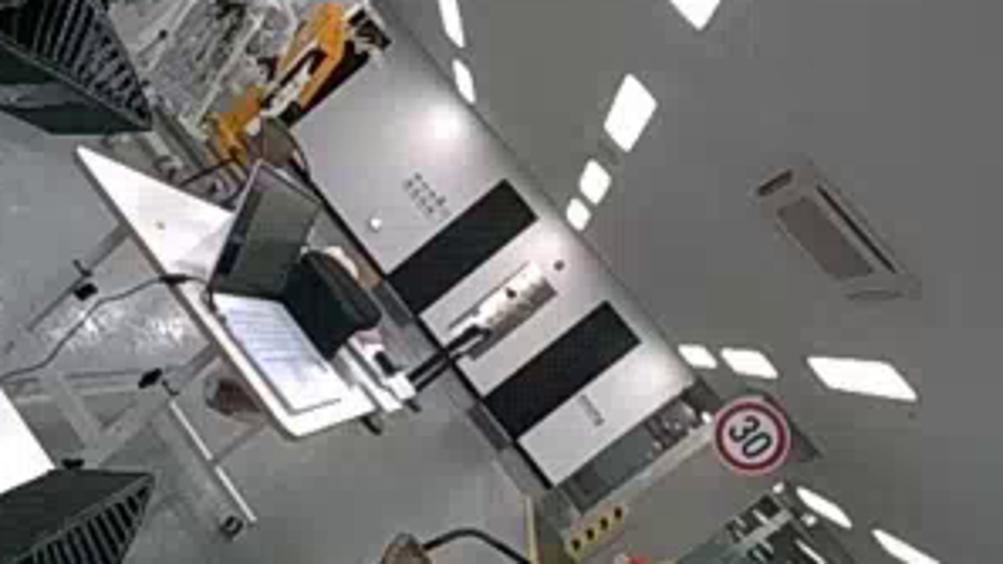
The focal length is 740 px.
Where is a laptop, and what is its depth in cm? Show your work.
Location: (278, 211)
Edges: (253, 174), (289, 408)
Apparent span = √((289 − 253)² + (408 − 174)²) = 237 px
Physical span ≈ 38.7 cm
Distance = focal length × physical span ÷ apparent span = 740 × 38.7 ÷ 237 = 120.8 cm
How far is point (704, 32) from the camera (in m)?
3.653
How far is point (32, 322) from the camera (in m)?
1.306
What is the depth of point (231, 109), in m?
6.418
